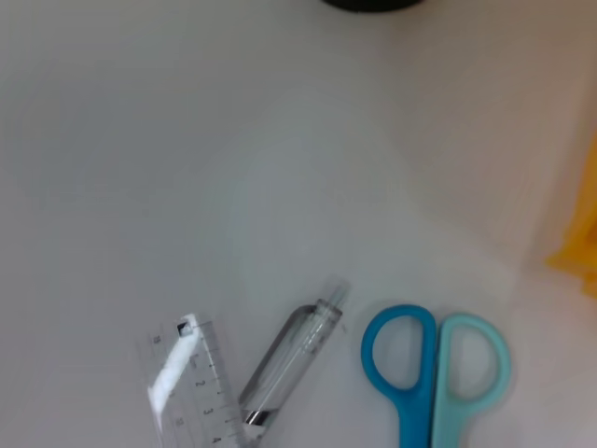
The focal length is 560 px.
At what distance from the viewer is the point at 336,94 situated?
0.240 metres

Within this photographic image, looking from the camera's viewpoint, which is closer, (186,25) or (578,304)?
(578,304)

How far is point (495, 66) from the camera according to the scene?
236 mm

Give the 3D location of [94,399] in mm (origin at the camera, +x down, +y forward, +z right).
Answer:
(67, 219, -81)

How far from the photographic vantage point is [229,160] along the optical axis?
0.781 ft

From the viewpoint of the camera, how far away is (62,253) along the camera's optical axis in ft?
0.773

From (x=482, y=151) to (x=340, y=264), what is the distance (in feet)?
0.238

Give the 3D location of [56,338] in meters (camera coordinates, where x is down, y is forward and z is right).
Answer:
(0.045, 0.227, -0.099)

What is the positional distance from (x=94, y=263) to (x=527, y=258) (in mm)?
171

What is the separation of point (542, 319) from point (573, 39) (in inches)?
4.58

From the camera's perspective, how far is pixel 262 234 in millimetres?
228

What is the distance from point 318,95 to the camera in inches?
9.49

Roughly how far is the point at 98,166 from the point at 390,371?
0.485 feet

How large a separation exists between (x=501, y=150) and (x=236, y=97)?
0.112 m

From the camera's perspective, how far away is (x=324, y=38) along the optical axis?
0.813ft

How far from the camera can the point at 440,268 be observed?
0.712 feet

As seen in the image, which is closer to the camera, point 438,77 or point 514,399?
point 514,399

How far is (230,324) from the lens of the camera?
0.220 meters

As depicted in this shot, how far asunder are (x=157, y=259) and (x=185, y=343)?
1.62 inches

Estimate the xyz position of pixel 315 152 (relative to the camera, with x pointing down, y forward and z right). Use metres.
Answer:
(-0.030, 0.235, 0.005)
